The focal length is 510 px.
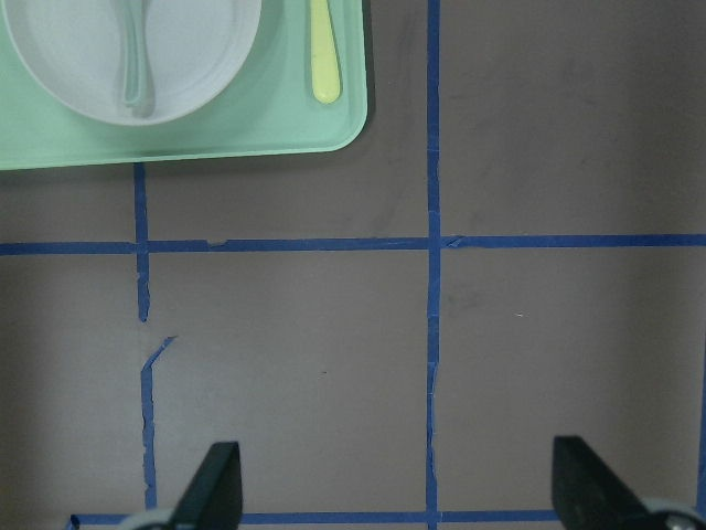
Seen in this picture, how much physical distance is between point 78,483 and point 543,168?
481 mm

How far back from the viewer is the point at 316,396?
44.0cm

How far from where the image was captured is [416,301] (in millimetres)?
432

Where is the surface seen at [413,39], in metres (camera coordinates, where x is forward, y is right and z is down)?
(0.411, 0.047, -0.183)

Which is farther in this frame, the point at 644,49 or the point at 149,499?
the point at 149,499

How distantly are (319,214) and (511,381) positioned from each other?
21.7cm

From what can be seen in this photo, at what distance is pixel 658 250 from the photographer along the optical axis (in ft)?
1.41

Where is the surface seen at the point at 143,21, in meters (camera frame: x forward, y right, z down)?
(0.407, -0.168, -0.195)

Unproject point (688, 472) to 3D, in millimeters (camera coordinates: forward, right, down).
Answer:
(448, 294, 181)

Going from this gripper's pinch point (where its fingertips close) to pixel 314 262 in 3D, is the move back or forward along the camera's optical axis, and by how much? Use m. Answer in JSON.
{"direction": "forward", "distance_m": 0.268}

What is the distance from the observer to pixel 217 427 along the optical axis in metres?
0.44

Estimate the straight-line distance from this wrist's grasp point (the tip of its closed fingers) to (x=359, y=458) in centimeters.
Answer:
30.5

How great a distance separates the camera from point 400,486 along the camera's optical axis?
448mm

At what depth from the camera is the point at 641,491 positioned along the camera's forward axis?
0.45 m

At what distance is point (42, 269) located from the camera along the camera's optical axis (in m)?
0.43

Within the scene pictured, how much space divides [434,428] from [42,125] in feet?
1.35

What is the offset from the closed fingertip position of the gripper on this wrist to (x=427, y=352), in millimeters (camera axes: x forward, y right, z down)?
(276, 50, 15)

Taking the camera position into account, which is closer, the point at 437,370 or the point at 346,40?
the point at 346,40

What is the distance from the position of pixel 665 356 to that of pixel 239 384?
0.36 metres

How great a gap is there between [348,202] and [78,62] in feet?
0.80

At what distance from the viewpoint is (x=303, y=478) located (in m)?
0.45

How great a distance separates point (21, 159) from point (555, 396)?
0.49 metres

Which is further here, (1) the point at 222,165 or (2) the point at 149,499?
(2) the point at 149,499

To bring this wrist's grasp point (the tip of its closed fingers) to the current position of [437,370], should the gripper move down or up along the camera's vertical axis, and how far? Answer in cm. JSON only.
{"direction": "down", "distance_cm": 3.1}

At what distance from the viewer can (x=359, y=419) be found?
0.44 meters
